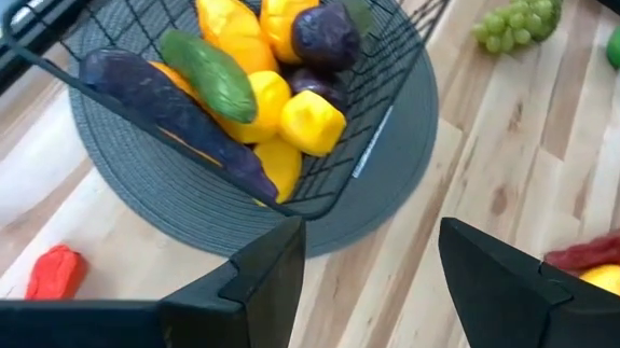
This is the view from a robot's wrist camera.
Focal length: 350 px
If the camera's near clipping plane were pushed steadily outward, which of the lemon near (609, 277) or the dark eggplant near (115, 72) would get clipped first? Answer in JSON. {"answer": "the dark eggplant"}
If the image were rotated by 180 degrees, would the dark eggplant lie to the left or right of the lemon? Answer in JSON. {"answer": "right"}
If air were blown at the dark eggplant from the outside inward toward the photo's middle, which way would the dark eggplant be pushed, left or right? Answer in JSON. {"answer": "right"}
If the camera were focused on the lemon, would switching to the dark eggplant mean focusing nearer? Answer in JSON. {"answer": "yes"}
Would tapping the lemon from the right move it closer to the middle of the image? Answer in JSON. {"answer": "yes"}
